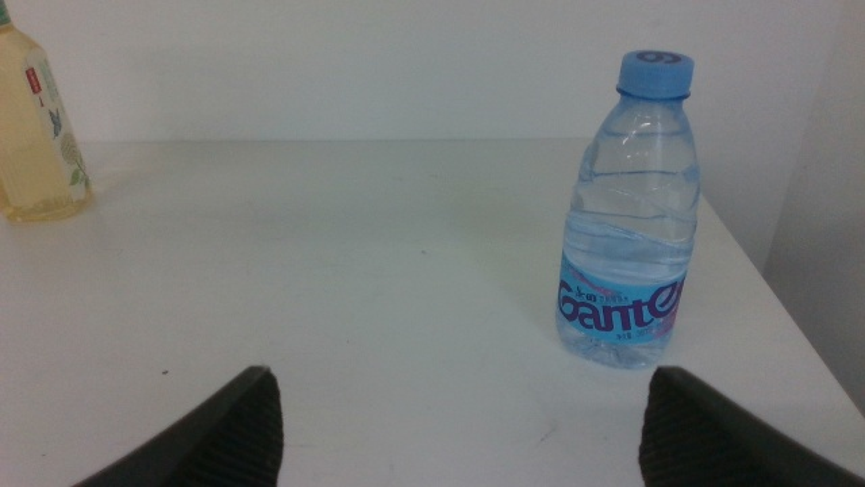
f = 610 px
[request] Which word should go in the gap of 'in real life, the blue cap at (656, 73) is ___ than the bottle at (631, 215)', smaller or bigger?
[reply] smaller
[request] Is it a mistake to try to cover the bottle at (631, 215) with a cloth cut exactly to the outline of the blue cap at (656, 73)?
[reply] yes
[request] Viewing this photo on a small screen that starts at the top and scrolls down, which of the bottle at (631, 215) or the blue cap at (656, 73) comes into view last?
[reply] the bottle
